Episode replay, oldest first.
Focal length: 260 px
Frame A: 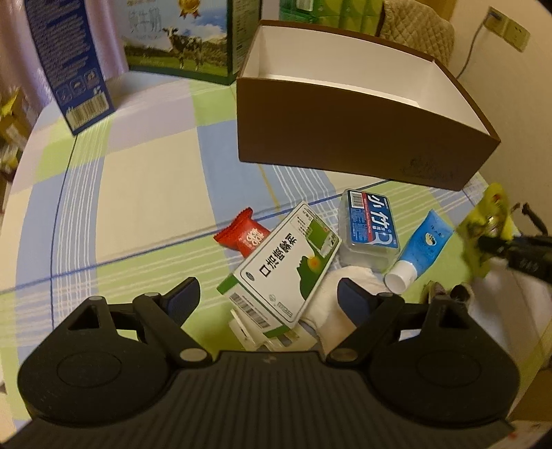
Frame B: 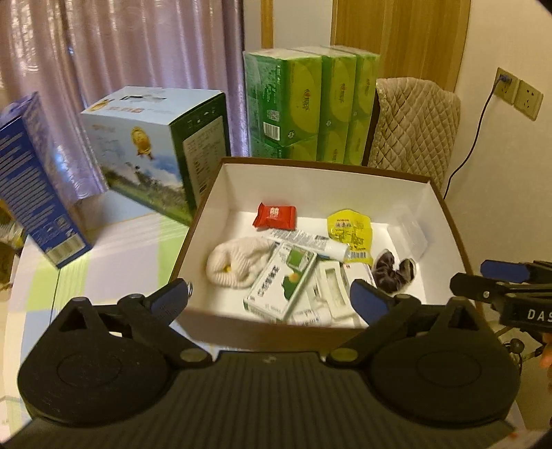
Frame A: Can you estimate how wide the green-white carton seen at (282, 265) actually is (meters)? 0.051 m.
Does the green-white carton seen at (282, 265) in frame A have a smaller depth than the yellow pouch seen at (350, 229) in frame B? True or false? True.
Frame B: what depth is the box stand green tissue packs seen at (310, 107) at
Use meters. 0.355 m.
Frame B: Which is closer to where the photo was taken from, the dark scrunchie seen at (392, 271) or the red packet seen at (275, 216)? The dark scrunchie.
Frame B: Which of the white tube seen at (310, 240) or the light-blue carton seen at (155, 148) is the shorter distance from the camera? The light-blue carton.
